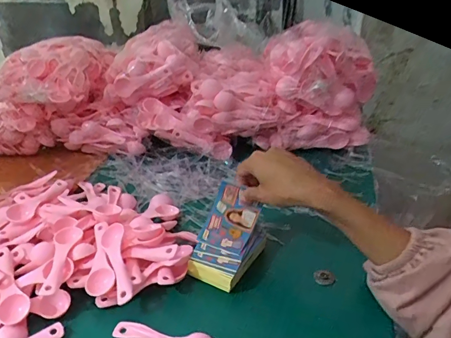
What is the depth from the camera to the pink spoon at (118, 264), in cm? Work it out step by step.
Opposite edges: (111, 224), (122, 304)
True span parallel to the image plane ~ 9.7 cm
Span in the image = sqrt((122 - 111)**2 + (304 - 224)**2) = 81 px
Focal length ~ 390 px
Distance from the camera = focal length * true span / span in the image = 390 * 9.7 / 81 = 46.7 cm
